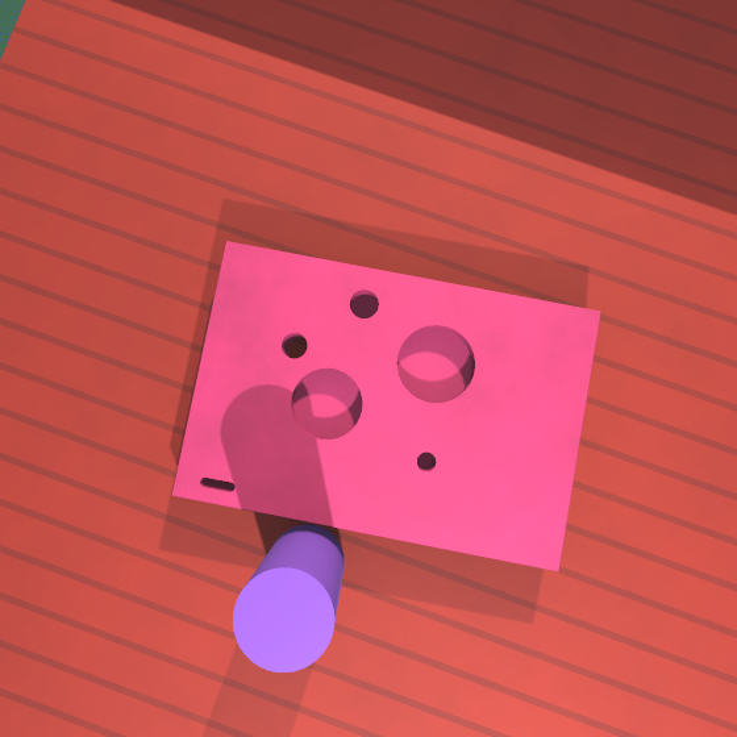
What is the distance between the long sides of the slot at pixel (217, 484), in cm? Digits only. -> 0.5
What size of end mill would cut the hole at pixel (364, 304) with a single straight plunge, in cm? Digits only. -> 1.6
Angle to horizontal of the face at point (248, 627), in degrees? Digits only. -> 0
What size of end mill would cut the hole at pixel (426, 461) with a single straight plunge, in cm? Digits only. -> 1.0
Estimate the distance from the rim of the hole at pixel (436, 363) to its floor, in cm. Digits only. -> 1.0
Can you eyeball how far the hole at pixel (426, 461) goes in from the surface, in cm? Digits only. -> 1.8
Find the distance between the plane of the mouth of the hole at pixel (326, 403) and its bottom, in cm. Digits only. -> 0.9
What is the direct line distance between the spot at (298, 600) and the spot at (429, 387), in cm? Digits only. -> 13.2
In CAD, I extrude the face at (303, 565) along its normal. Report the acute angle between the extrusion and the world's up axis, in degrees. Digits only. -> 89
